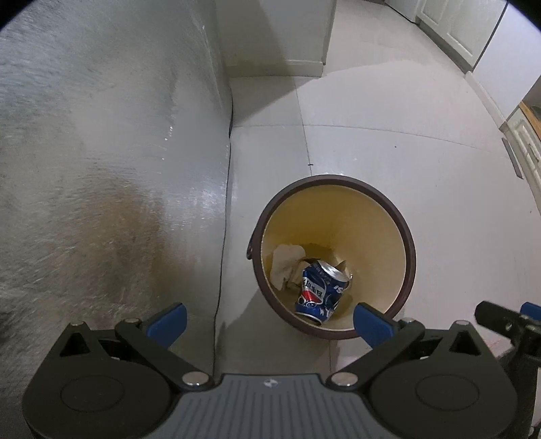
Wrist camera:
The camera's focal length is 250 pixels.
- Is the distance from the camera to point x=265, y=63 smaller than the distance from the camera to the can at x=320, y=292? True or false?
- false
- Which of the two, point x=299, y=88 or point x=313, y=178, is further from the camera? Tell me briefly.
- Point x=299, y=88.
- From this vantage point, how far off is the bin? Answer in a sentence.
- It's roughly 358 millimeters from the lens.
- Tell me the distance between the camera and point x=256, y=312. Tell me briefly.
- Approximately 574 millimeters.
